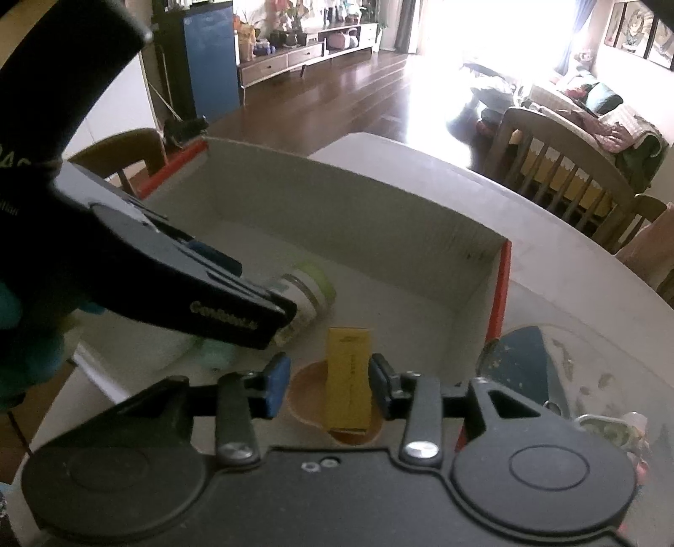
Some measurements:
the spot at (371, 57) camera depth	3.17 metres.
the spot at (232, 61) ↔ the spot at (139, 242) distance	2.35 metres.
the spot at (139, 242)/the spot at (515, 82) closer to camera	The spot at (139, 242).
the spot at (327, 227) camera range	0.29 metres.
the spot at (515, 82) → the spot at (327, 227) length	3.09 metres.
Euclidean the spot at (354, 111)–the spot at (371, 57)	1.90 metres.
